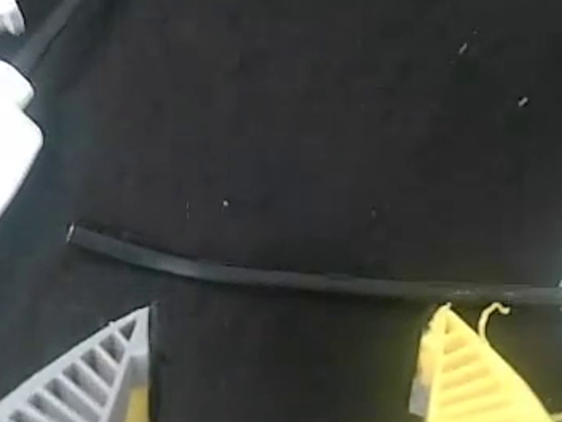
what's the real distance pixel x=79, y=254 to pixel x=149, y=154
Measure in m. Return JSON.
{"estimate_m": 0.033}
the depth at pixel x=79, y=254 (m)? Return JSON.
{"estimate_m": 0.185}
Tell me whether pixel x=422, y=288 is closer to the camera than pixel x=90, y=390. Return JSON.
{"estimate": false}
